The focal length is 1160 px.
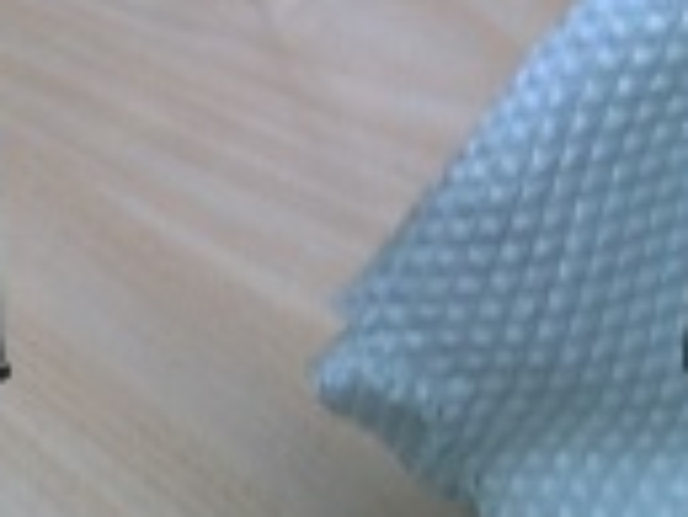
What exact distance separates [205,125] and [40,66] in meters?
0.038

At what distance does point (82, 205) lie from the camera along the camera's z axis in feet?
0.614

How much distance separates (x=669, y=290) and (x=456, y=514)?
0.040m

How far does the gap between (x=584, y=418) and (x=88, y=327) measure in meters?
0.076

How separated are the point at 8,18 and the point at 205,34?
0.043m

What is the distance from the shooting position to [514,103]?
0.411ft

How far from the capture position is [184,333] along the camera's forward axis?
17.1 centimetres

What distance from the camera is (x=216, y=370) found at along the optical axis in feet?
0.546

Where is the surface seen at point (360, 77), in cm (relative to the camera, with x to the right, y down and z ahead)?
(0.2, -3.0, 18.9)

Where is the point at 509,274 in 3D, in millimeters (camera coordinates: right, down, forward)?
(17, 1, 127)

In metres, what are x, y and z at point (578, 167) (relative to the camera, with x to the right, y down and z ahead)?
(0.025, -0.010, 0.125)

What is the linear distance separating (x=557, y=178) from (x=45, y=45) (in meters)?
0.118

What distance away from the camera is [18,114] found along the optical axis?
201 mm

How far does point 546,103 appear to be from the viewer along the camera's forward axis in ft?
0.406

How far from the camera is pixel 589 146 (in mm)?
125

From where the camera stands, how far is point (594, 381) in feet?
0.430

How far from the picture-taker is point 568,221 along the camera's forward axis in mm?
126

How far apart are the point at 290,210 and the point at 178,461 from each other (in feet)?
0.136
